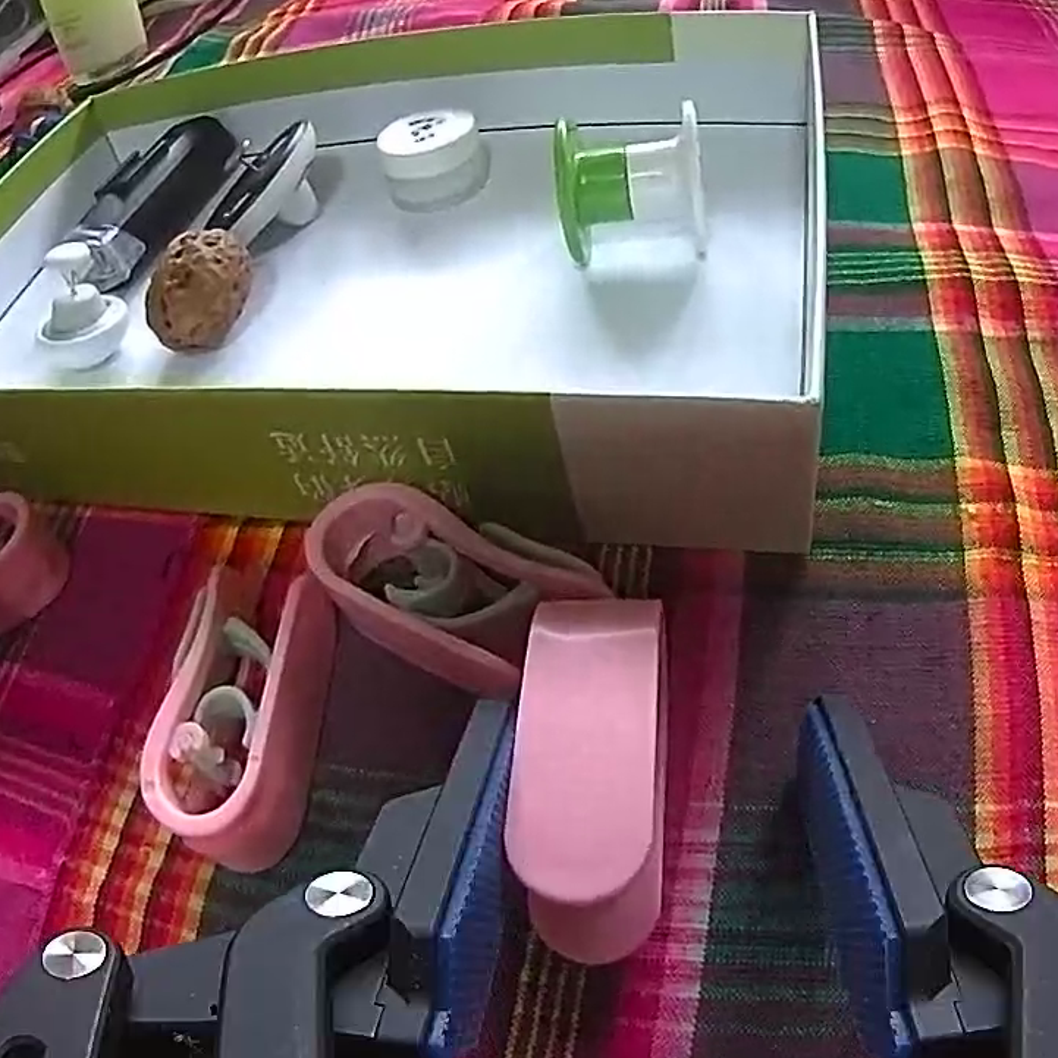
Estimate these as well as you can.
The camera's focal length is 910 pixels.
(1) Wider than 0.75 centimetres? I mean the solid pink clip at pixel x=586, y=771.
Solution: Yes
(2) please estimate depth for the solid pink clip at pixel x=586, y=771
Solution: Along the camera's viewing axis, the solid pink clip at pixel x=586, y=771 is 10.5 centimetres out.
